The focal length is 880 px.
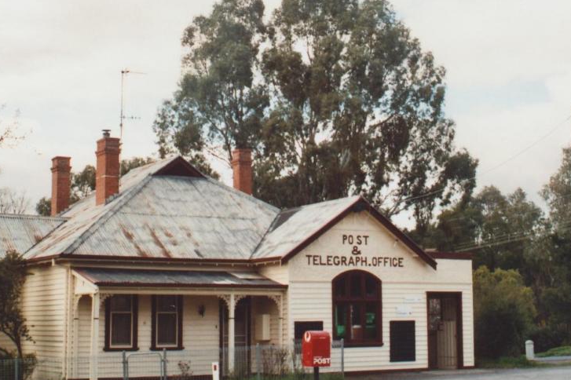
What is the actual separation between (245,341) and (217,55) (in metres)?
27.8

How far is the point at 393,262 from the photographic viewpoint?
2891 cm

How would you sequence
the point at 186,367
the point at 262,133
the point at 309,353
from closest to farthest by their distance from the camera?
the point at 309,353 → the point at 186,367 → the point at 262,133

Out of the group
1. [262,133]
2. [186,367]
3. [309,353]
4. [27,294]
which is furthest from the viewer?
[262,133]

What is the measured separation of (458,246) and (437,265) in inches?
1138

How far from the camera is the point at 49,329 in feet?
87.4

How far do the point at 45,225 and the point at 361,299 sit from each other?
1151cm

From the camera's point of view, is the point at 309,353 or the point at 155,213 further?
the point at 155,213

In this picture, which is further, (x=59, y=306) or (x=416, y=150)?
(x=416, y=150)

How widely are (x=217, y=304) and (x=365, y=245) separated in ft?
17.0

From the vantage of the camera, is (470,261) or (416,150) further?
(416,150)

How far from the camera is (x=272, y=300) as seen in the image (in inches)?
1096

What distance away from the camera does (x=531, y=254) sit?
6334 centimetres

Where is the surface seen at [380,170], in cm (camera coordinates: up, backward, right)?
(109, -4947, 538)

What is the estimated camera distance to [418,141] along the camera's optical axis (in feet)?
165

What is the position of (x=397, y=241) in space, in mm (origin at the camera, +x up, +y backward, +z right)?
(-1715, -29085, 3721)

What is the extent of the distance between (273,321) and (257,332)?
889mm

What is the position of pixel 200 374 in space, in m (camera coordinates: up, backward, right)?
(-5.55, -26.23, -2.54)

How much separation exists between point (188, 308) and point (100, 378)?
3.68m

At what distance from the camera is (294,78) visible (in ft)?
164

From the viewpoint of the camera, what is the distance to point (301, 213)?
30971 millimetres

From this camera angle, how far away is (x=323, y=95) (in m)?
47.9

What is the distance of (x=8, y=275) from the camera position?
25.1 meters
